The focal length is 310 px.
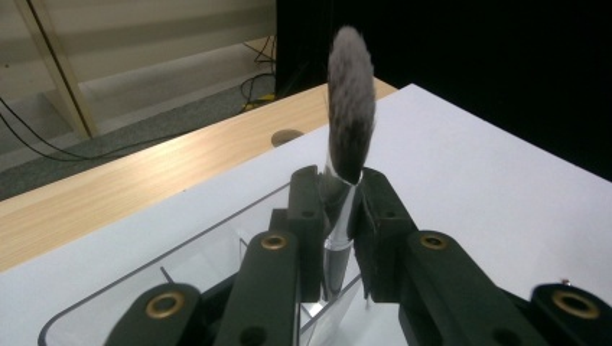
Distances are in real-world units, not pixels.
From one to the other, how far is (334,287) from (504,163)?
1.210 ft

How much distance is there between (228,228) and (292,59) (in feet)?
4.203

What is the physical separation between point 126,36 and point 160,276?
131.3cm

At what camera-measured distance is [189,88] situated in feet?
5.352

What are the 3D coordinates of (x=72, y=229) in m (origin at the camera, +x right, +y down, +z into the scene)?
(-0.205, 0.050, 0.273)

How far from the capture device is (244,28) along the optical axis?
4.951 feet

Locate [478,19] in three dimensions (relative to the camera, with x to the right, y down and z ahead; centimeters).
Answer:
(46.4, -41.6, 83.9)

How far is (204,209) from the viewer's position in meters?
0.278

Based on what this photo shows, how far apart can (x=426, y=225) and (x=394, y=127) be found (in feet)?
0.523

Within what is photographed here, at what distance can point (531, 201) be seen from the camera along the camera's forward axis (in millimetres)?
341

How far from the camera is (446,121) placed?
0.441 metres

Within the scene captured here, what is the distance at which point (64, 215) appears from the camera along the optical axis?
28.1 centimetres

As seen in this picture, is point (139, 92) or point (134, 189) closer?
point (134, 189)

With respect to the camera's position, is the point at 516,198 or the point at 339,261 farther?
the point at 516,198

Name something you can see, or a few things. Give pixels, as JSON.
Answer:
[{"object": "fluffy makeup brush", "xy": [350, 130]}]

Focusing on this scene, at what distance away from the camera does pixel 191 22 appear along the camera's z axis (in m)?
1.304

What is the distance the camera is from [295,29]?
1238mm

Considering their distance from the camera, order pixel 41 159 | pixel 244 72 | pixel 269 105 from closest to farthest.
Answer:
pixel 269 105
pixel 41 159
pixel 244 72
